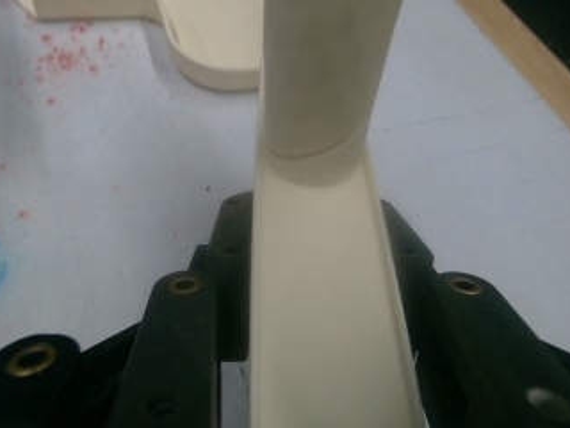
The range from the camera to the spot at pixel (x=563, y=148) is 28.1 cm.
From where the picture was taken, the spot at pixel (x=203, y=123) is about 21.7 cm away.
From the viewpoint of this photo, the spot at pixel (x=412, y=31) is 31.1 cm away.
Of the two, the spot at pixel (x=105, y=175) and the spot at pixel (x=565, y=95), the farther is the spot at pixel (x=565, y=95).
Compared with the spot at pixel (x=341, y=371), the spot at pixel (x=179, y=175) is farther from the lens by 13.0 cm.
The straight-line distance between the spot at pixel (x=412, y=31) and the spot at pixel (x=341, y=371) is 31.3 cm.
The spot at pixel (x=105, y=175) lies at a distance from the spot at pixel (x=179, y=175) of about 3.5 cm.
The distance separating the spot at pixel (x=563, y=148) and the spot at pixel (x=203, y=123) is roughly 25.3 cm.
